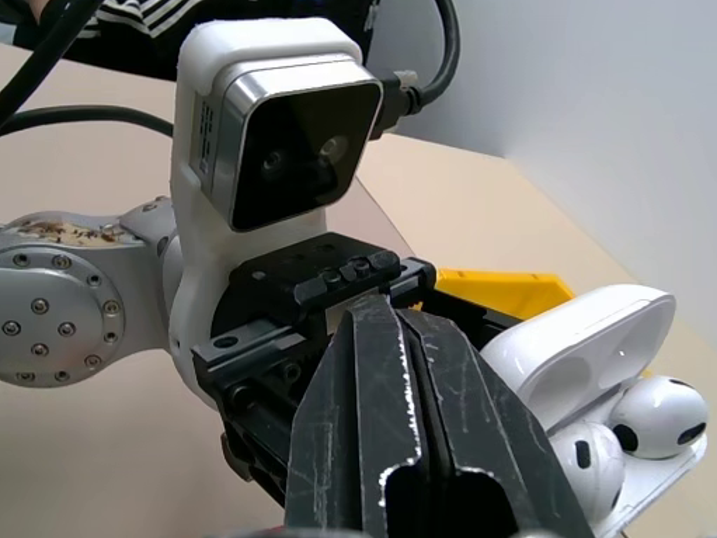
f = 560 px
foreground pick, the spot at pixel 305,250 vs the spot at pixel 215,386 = The spot at pixel 215,386.
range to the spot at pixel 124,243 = 198 millimeters.
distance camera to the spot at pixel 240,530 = 261 millimeters.
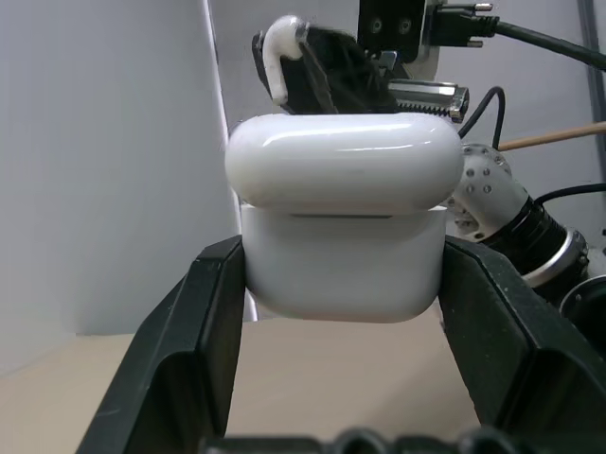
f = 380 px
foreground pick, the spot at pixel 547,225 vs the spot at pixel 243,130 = The spot at pixel 243,130.
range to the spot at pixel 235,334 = 83 millimeters.
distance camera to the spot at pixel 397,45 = 202 millimeters.
